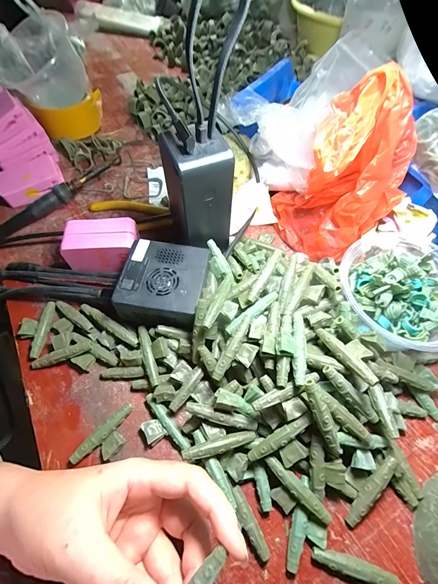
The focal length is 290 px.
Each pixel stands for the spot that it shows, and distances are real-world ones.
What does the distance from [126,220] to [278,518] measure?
291 mm

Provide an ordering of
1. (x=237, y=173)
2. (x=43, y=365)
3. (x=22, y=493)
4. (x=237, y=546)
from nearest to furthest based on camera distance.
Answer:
(x=237, y=546)
(x=22, y=493)
(x=43, y=365)
(x=237, y=173)

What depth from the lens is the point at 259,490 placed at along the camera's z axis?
0.213 meters

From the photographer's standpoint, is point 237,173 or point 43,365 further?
point 237,173

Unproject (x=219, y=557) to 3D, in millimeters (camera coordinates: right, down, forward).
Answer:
(0, 142, 153)

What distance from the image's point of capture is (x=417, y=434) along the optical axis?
0.242 m

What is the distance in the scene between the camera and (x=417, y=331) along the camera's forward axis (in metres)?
0.244

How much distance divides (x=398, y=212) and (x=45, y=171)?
0.402m

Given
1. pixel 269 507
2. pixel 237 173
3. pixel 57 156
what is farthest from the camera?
pixel 57 156

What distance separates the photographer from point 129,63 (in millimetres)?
568

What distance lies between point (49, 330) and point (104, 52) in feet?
2.042

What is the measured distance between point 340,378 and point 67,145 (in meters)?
0.431

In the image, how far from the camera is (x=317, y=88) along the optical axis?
1.049 feet

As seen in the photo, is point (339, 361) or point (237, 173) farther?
point (237, 173)

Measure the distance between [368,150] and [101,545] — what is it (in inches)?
13.20

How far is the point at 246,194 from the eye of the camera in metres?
0.351

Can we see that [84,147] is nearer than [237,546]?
No

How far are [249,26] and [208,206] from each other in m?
0.543

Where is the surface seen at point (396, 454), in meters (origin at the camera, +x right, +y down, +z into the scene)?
(0.135, 0.124, 0.217)

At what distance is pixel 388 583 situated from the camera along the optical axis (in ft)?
0.616

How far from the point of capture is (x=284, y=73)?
1.425 ft

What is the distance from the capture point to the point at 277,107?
301 mm

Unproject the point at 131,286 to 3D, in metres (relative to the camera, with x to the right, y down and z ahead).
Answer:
(-0.076, -0.005, 0.251)
